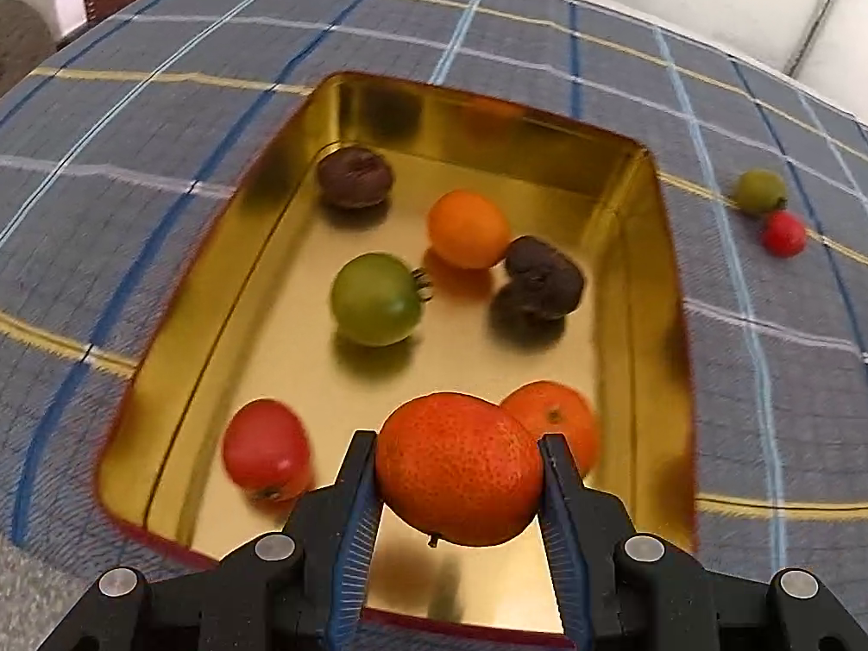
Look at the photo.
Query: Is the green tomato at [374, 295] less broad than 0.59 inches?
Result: No
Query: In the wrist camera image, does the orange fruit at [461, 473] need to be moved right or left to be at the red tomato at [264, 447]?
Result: Left
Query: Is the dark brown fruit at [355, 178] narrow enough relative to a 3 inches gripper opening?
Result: Yes
